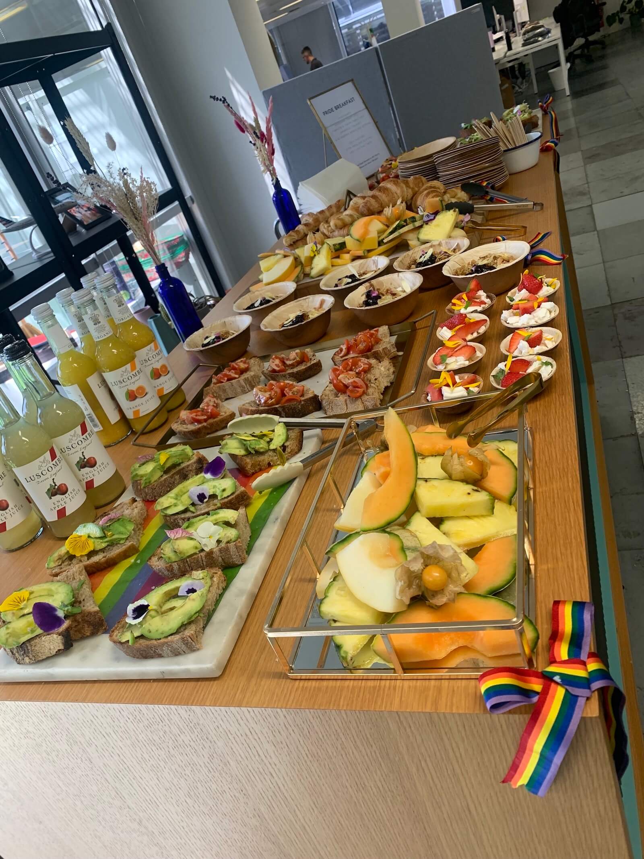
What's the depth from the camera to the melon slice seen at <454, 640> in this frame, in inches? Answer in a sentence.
The distance between the lens and the melon slice seen at <454, 640> is 25.1 inches.
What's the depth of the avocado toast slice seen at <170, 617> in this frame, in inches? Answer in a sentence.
The distance between the lens and the avocado toast slice seen at <170, 617> is 30.7 inches.
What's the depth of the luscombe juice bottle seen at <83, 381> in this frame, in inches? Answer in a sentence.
The distance between the lens and the luscombe juice bottle seen at <83, 381> is 44.4 inches.
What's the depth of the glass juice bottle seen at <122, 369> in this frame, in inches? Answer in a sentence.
The distance between the lens and the glass juice bottle seen at <122, 369> is 44.8 inches.
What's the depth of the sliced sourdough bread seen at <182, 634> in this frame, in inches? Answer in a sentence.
The distance between the lens and the sliced sourdough bread seen at <182, 634> is 29.8 inches.
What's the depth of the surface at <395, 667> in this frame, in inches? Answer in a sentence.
The distance between the lens and the surface at <395, 667> is 26.0 inches.
